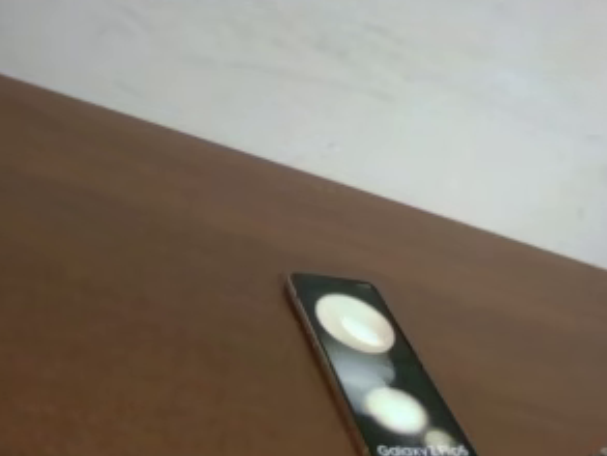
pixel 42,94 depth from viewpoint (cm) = 58.4
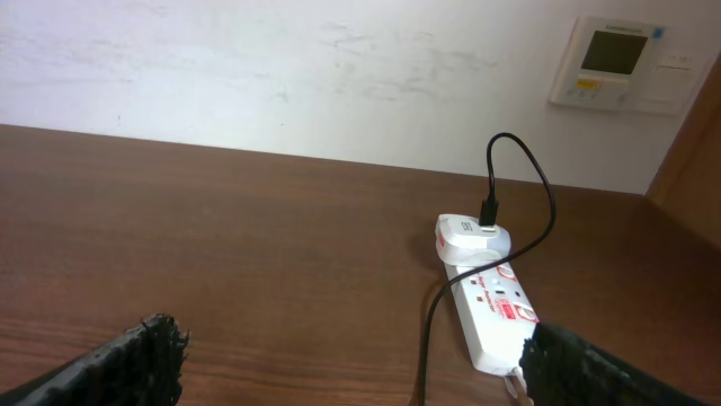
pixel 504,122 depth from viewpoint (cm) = 61.0
